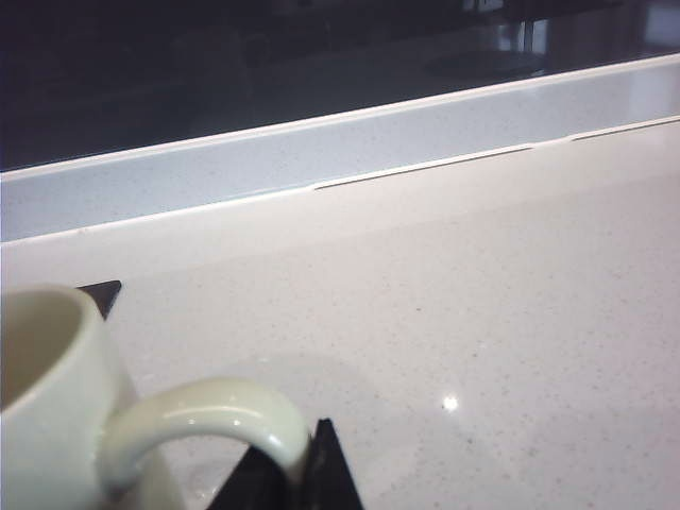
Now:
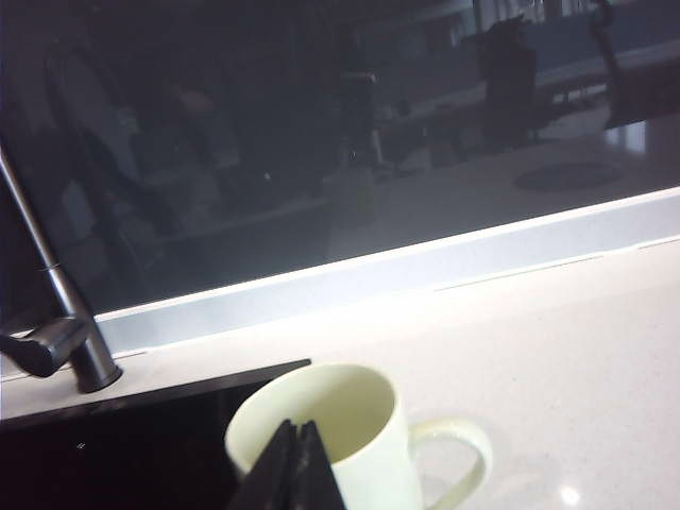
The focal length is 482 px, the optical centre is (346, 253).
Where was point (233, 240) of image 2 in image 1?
[9, 101]
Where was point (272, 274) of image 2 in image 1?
[79, 158]
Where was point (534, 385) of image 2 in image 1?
[447, 317]
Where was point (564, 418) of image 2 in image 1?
[493, 370]
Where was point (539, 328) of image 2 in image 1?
[452, 236]
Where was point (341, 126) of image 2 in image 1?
out of view
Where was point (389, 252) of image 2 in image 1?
[255, 131]
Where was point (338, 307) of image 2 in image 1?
[182, 209]
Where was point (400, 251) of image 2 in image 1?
[270, 130]
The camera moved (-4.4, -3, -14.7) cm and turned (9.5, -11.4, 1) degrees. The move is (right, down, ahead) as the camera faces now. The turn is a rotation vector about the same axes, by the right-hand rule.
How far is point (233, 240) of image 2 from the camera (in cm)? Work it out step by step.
Same point in image 1: (9, 101)
Lens distortion: small
Without the rotation = (9, 101) rotated by (-9.5, 11.4, -1) degrees = (143, 201)
Disparity in x = 143 - 233 = -90 px
Pixels from centre = 143 - 346 = -203 px
Depth = (focal length * move right - pixels from centre * move ahead) / disparity = (482 * (-4.4) - (-203) * (-14.7)) / (-90) = (-2120.8 - 2984.1) / (-90) = -5104.9 / (-90) = 56.7 cm
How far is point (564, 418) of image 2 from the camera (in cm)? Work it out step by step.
Same point in image 1: (493, 370)
Lens distortion: small
Without the rotation = (493, 370) rotated by (-9.5, 11.4, -1) degrees = (623, 471)
Disparity in x = 623 - 564 = 59 px
Pixels from centre = 623 - 346 = 277 px
Depth = (focal length * move right - pixels from centre * move ahead) / disparity = (482 * (-4.4) - 277 * (-14.7)) / 59 = (-2120.8 - (-4071.9)) / 59 = 1951.1 / 59 = 33.1 cm
